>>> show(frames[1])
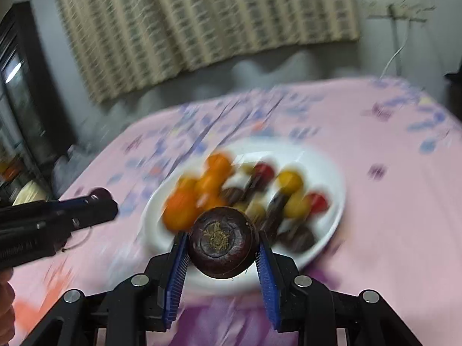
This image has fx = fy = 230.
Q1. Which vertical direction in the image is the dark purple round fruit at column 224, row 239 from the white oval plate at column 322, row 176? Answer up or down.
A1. down

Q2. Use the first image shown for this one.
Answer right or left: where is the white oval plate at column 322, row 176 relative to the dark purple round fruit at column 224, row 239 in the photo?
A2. right

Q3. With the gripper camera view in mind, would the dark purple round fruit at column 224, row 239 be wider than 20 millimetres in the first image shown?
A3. yes

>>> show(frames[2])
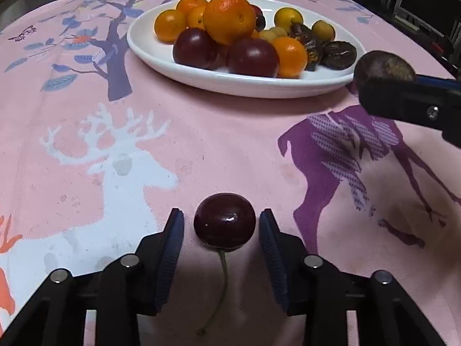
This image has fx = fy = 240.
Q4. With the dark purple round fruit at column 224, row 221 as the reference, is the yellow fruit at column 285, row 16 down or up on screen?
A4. up

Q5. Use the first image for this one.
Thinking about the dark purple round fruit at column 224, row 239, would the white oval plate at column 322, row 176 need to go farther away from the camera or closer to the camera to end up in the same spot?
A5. closer

